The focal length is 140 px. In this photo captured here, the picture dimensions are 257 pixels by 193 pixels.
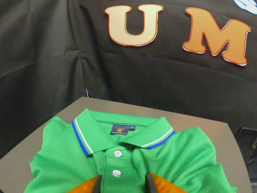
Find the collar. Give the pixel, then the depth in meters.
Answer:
[86,133], 0.191 meters

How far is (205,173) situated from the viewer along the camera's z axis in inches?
4.72

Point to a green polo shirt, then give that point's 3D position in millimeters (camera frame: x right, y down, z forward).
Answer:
(191, 155), at (79, 80, 149)

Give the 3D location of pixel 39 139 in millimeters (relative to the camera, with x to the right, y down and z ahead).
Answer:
(-167, 83, 217)

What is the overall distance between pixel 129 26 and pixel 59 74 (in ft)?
1.774

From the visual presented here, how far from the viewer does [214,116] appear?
2.597ft

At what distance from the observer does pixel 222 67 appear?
2.212 feet

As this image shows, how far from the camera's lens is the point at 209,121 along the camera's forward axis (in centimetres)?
31.0

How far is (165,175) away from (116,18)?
93.1 cm

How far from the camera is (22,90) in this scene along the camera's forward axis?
616mm

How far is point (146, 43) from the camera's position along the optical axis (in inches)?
30.98

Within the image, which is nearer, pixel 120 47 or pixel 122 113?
pixel 122 113

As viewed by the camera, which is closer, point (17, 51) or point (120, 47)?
point (17, 51)

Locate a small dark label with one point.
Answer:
(119, 129)

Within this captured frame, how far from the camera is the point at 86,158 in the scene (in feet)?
0.518

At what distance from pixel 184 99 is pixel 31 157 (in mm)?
840

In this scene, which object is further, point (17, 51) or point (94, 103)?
point (17, 51)

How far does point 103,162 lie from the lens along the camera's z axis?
0.153 meters

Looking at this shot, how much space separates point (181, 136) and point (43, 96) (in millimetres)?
812

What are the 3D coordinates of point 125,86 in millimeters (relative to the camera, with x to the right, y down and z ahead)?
(-17, -75, 963)

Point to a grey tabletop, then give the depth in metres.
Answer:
[10,170], 0.136 metres
